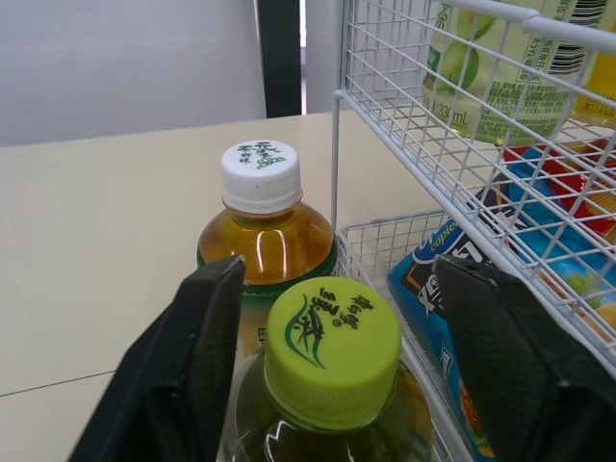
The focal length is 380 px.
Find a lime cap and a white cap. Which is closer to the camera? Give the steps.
Lime cap: at (332, 339), depth ≈ 7.6 cm
White cap: at (262, 183), depth ≈ 13.4 cm
Depths: 7.6 < 13.4
Answer: lime cap
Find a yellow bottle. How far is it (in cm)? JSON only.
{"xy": [266, 225], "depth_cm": 14.8}
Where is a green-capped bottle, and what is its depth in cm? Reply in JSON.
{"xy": [328, 395], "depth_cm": 7.0}
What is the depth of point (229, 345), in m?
0.090
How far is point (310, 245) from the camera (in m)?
0.152
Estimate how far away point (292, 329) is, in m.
0.078
